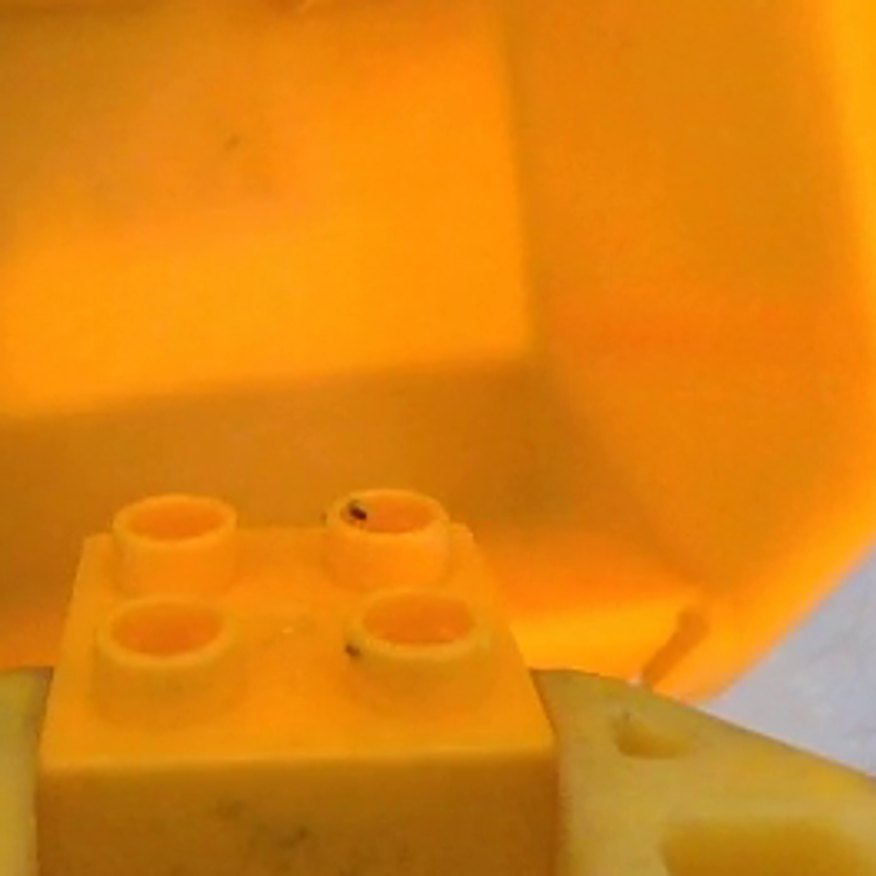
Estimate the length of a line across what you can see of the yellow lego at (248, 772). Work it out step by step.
Actual span ≈ 2.8 cm
Endpoints: (41, 772), (554, 772)
Apparent span = 554 − 41 = 513 px
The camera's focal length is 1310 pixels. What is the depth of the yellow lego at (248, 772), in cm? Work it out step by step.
Distance from the camera = focal length × actual span ÷ apparent span = 1310 × 2.8 ÷ 513 = 7.2 cm
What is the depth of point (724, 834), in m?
0.067
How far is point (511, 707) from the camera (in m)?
0.075
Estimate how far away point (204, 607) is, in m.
0.075
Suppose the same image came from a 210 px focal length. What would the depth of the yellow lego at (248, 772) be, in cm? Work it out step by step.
Distance from the camera = focal length × actual span ÷ apparent span = 210 × 2.8 ÷ 513 = 1.1 cm
